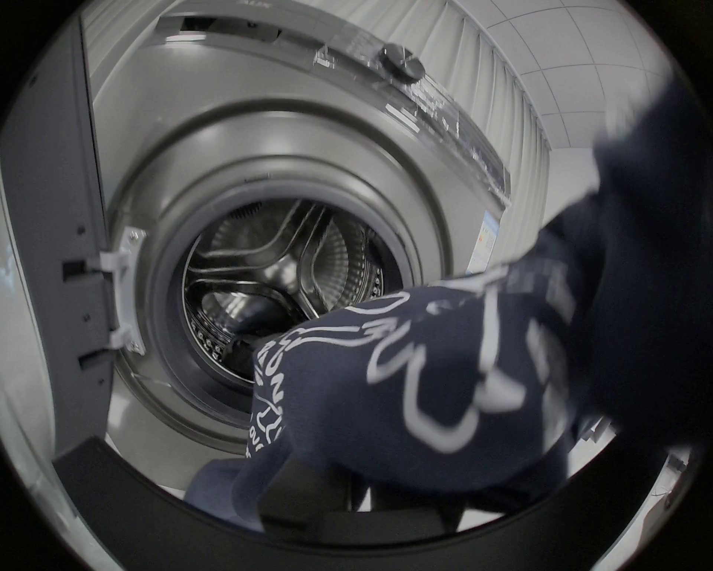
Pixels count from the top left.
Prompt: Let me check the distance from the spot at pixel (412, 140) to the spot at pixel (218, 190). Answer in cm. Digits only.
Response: 20.3

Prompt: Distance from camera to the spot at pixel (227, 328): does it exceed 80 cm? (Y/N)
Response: N

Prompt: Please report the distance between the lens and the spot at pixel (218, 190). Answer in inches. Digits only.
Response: 5.2

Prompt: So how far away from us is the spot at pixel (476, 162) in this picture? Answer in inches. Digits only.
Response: 8.6

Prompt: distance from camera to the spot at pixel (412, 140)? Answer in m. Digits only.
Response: 0.179

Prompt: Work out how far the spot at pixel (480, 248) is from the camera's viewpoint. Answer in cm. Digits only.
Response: 28.5

